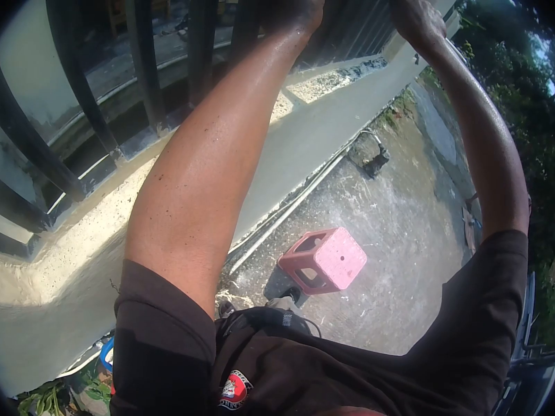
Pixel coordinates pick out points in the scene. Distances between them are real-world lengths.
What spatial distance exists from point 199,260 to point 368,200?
6.572 feet

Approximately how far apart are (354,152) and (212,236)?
85.65 inches

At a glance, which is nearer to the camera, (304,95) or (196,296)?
(196,296)

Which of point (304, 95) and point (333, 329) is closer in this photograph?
point (304, 95)

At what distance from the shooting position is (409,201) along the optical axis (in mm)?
2137

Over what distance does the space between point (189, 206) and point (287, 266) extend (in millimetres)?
1323

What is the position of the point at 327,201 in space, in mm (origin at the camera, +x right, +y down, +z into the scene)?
(429, -53, 1792)

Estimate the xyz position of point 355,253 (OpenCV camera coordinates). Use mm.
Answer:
(452, 259, 1159)

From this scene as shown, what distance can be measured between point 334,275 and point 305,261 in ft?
0.60

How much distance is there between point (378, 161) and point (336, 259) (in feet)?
4.04

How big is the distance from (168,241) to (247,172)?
7.8cm

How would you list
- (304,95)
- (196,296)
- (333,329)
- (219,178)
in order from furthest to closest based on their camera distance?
(333,329) → (304,95) → (219,178) → (196,296)

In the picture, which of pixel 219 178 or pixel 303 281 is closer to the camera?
pixel 219 178

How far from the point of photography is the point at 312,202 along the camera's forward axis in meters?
1.75

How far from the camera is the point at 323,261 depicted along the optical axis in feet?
3.60

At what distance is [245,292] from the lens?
1.38 metres

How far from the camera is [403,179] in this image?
2.22 m

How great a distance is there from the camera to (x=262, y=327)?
0.43m

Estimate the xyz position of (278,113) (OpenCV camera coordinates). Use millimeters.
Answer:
(1, -156, 328)

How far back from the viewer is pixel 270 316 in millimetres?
473

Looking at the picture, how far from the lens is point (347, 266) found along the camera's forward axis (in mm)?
1144

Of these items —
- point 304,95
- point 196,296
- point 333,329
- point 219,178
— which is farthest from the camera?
point 333,329

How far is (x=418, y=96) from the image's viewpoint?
3.02 metres
